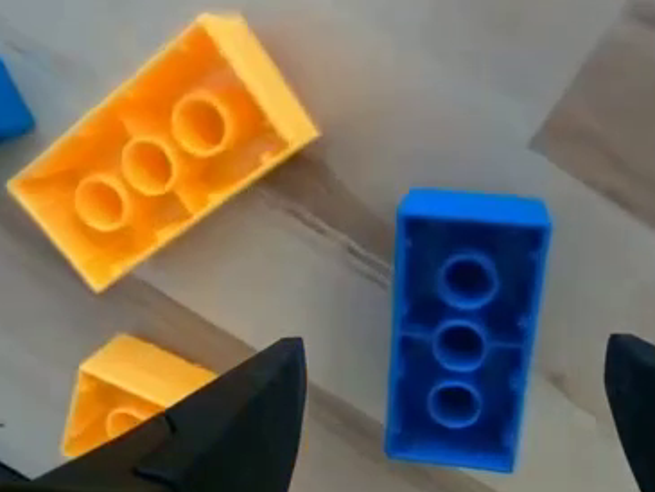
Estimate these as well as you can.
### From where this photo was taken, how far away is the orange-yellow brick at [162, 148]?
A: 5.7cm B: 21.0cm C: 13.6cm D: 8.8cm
C: 13.6cm

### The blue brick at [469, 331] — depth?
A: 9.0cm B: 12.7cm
B: 12.7cm

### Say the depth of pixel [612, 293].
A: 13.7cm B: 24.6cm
A: 13.7cm

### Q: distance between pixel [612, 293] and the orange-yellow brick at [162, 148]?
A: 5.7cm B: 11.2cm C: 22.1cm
B: 11.2cm

